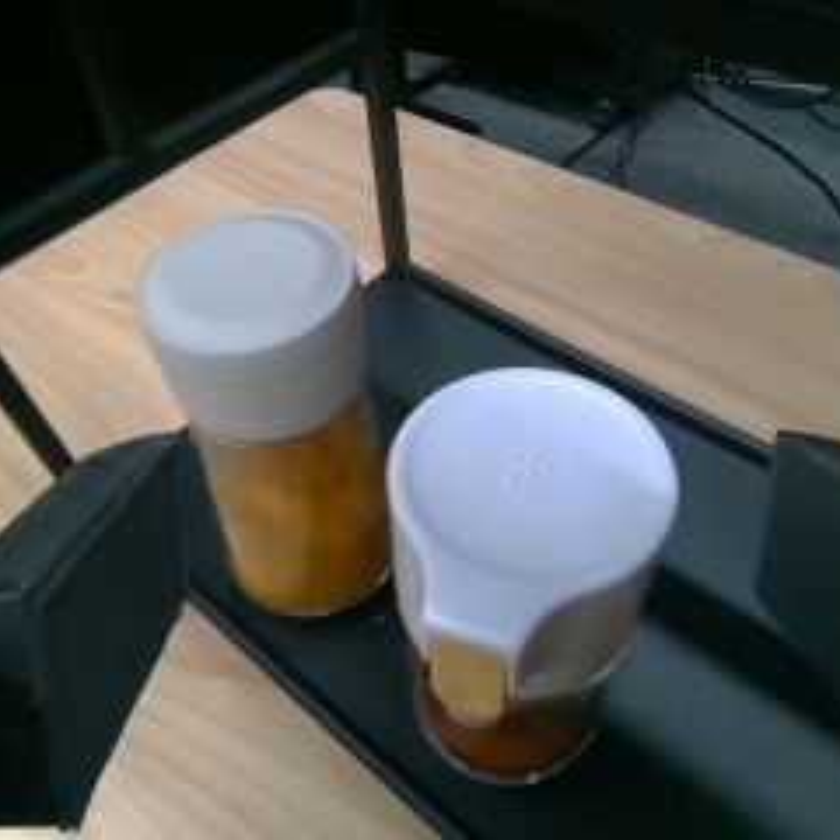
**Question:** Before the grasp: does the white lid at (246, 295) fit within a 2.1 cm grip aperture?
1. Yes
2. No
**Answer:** 2

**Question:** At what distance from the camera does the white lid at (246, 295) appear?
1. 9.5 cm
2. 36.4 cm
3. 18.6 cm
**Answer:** 3

